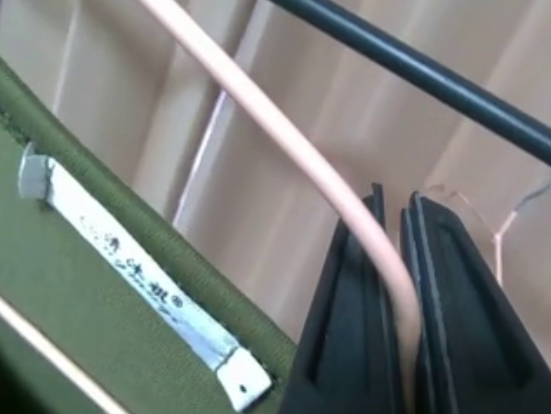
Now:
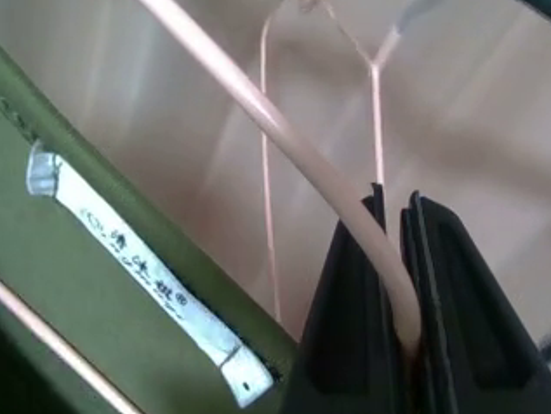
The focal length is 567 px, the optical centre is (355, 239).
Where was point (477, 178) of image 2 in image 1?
out of view
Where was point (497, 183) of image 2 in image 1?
out of view
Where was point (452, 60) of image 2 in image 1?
out of view
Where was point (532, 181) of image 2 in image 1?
out of view
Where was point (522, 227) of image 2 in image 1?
out of view
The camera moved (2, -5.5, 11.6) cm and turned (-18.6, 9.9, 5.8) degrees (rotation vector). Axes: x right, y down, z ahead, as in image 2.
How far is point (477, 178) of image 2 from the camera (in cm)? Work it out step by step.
Same point in image 1: out of view, so can't triangulate
Depth: about 57.0 cm
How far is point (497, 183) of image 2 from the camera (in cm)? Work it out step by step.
Same point in image 1: out of view, so can't triangulate
Depth: about 57.1 cm
